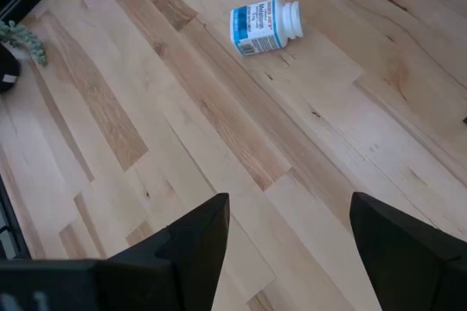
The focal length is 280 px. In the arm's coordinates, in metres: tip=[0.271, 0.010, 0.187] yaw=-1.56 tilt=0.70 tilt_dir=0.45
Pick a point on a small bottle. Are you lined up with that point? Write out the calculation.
Small bottle: at (265, 22)
Where the gripper would land if it went straight down: (342, 224)
Error right in the image ≈ -0.067 m
Error up in the image ≈ 0.224 m
Image right, in the arm's axes = (cos(yaw), sin(yaw)) = (cos(-1.56), sin(-1.56)) = (0.011, -1.000)
Image up, in the arm's axes = (-sin(yaw), cos(yaw)) = (1.000, 0.011)
Move = error right * image right + error up * image up = -0.067 * (0.011, -1.000) + 0.224 * (1.000, 0.011) = (0.223, 0.069) m
New position = tip + move = (0.271, 0.010) + (0.223, 0.069) = (0.494, 0.079) m
Length of the move = sqrt(0.223^2 + 0.069^2) = 0.233 m
Lined up (within 0.02 m)? 0.233 >= 0.02, so no
